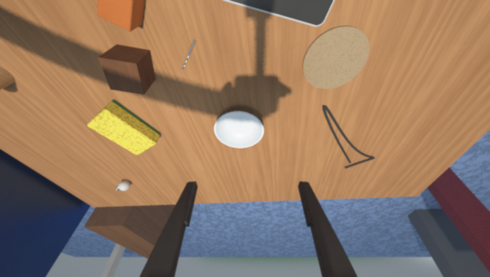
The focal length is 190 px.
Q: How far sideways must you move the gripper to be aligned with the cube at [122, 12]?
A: Looks like 14.5 cm to the left.
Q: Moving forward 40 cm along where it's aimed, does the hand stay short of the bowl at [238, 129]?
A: no
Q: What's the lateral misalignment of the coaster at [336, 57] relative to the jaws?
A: Something like 13.0 cm to the right.
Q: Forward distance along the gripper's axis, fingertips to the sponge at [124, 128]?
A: 19.6 cm along the approach axis.
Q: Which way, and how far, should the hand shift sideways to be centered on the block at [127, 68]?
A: Maybe 16.0 cm to the left.
